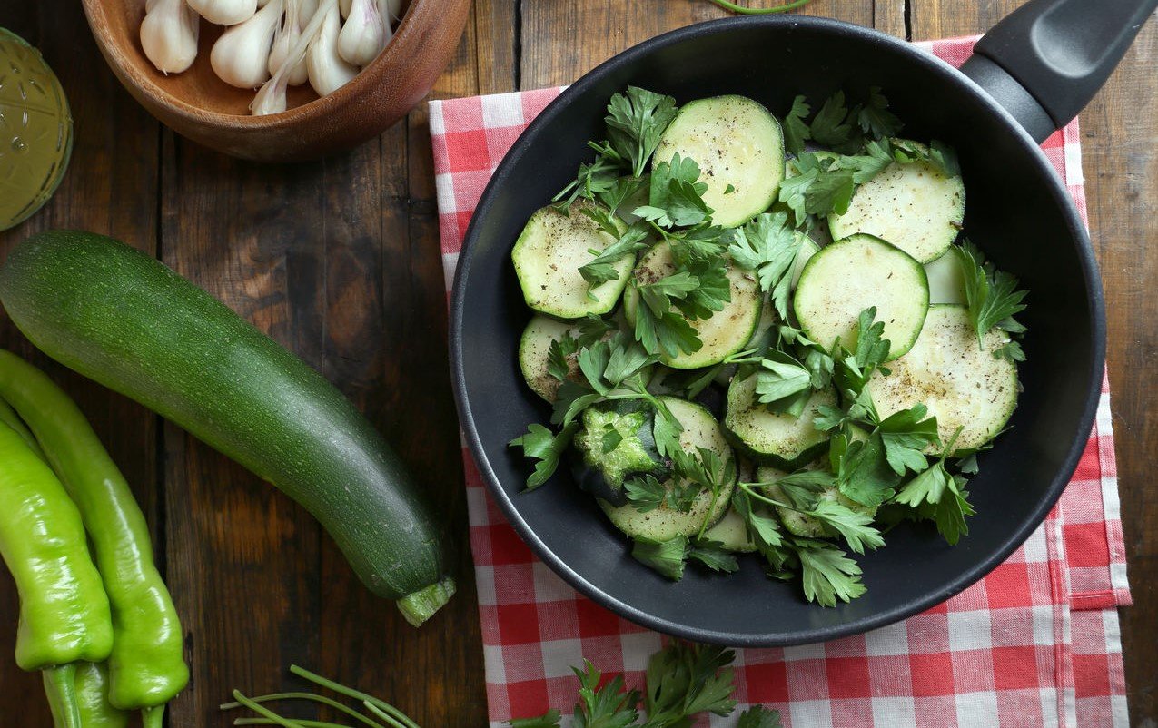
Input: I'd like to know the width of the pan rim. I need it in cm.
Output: approximately 25.5 centimeters
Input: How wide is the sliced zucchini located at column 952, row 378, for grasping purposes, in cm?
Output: approximately 5.2 centimeters
